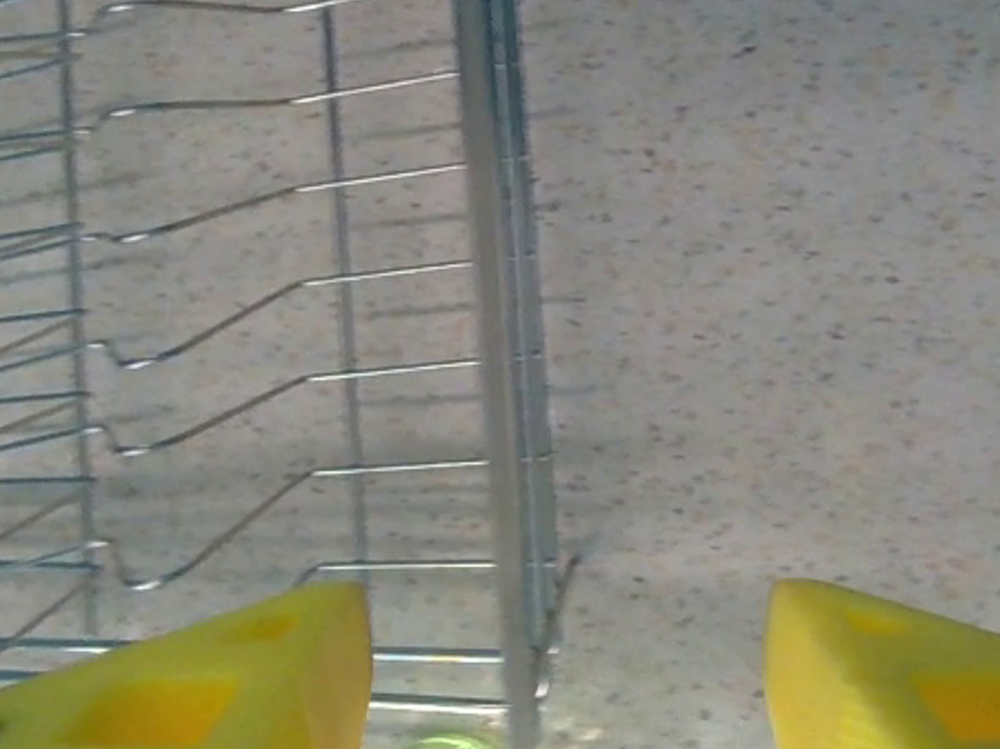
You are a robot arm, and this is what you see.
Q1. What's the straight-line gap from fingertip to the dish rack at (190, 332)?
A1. about 0.272 m

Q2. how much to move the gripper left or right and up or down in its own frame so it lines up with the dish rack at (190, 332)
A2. left by 0.139 m / down by 0.082 m

